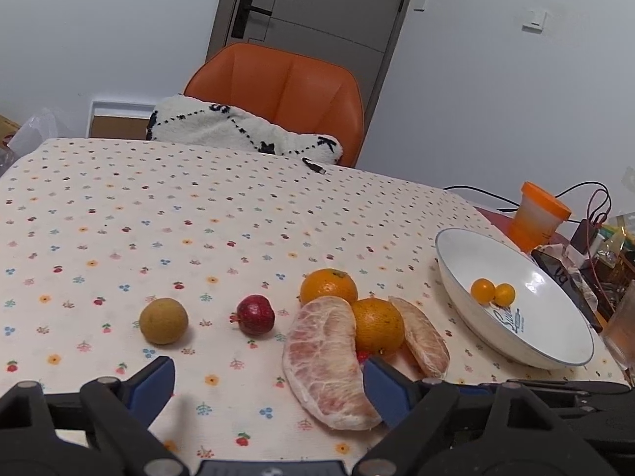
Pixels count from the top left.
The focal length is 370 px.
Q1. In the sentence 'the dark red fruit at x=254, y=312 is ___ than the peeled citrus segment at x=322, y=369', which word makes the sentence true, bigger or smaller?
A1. smaller

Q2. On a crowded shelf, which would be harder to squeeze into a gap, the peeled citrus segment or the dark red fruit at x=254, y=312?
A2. the peeled citrus segment

